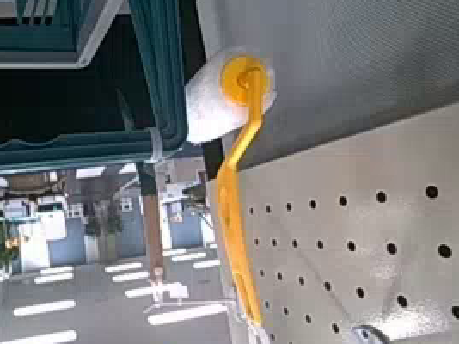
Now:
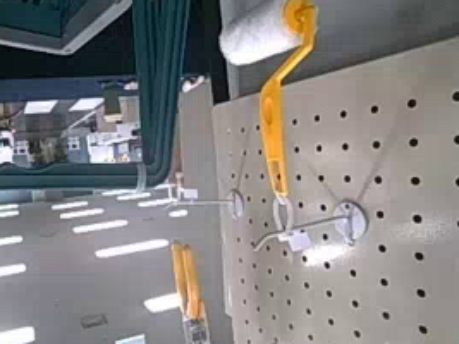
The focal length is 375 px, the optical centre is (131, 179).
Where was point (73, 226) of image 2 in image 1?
[125, 289]
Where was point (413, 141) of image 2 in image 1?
[444, 250]
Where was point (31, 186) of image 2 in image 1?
moved
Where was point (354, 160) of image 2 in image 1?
[367, 267]
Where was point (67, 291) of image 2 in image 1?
out of view
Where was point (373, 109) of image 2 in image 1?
[380, 196]
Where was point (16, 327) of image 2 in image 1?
out of view
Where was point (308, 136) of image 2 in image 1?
[307, 227]
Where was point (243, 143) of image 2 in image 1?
hidden
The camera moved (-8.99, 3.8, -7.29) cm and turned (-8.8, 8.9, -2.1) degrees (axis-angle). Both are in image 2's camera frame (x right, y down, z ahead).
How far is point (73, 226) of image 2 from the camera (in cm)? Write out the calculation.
Same point in image 1: (125, 289)
Lens distortion: small
Without the rotation = (125, 289) rotated by (8.8, -8.9, 2.1) degrees = (64, 228)
Parallax in x = 64 − 73 = -9 px, too small to triangulate
Depth by eye ≈ 456.0 cm
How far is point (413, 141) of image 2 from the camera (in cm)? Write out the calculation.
Same point in image 1: (444, 250)
Lens distortion: small
Without the rotation = (444, 250) rotated by (8.8, -8.9, 2.1) degrees = (350, 196)
Parallax in x = 350 − 413 = -63 px
Pixels from centre = 350 − 131 = 219 px
Depth = (focal length × move right − pixels from centre × move ahead) ÷ parallax = (375 × (-8.99) − 219 × (-7.29)) ÷ (-63) = (-3371.25 − (-1596.51)) ÷ (-63) = -1774.74 ÷ (-63) = 28.2 cm
